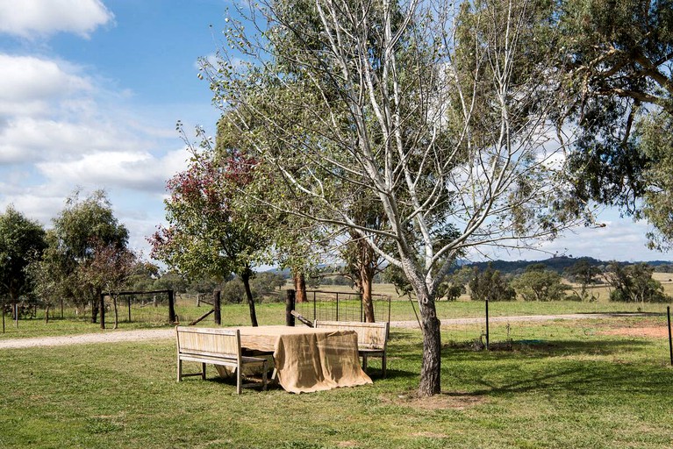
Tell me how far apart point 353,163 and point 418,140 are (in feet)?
6.42

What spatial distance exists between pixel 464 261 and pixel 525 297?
45195mm

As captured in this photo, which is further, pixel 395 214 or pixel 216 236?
pixel 216 236

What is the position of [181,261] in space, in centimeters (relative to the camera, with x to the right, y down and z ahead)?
(-424, 102, 1819)

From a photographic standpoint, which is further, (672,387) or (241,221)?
(241,221)

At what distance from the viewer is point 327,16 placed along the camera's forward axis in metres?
11.3

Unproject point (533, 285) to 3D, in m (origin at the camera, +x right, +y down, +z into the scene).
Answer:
(16.23, 5.03, 54.97)

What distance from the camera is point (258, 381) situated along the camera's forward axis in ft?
36.5

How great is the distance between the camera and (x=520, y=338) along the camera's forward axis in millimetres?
19500

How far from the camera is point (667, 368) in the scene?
12.6 meters

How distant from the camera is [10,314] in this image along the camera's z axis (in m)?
35.5

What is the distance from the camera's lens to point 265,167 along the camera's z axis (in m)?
11.9

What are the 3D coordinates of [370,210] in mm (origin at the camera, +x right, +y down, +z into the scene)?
(772, -327, 15023)

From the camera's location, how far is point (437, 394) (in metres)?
9.73

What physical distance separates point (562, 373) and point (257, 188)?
21.9 ft

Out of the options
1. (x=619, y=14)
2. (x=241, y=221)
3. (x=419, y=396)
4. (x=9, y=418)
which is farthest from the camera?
(x=619, y=14)

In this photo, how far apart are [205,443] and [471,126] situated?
754 centimetres

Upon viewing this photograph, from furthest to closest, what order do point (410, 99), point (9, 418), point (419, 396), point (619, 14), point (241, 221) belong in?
point (619, 14), point (241, 221), point (410, 99), point (419, 396), point (9, 418)

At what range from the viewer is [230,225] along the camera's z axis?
17.9m

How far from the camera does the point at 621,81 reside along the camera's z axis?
2319cm

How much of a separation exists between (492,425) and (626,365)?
6.90m

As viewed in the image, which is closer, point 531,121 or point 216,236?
point 531,121

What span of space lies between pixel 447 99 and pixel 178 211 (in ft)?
33.0
